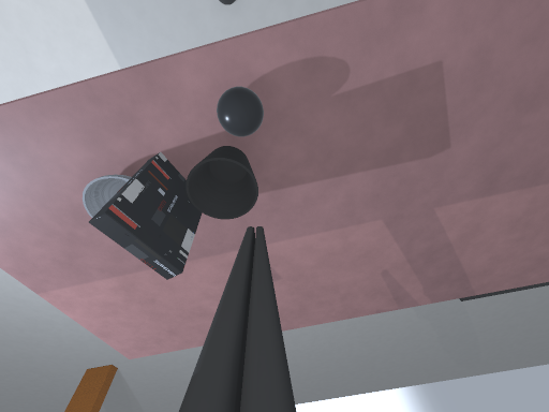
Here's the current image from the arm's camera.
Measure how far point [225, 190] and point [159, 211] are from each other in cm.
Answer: 10.4
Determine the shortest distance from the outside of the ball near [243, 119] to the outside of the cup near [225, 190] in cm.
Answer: 2.1
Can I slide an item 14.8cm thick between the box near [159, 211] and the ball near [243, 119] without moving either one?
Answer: No
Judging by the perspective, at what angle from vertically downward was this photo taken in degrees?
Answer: 35
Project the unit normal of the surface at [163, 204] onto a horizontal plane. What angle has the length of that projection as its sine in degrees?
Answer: 90
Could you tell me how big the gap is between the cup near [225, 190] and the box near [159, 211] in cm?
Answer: 2.6
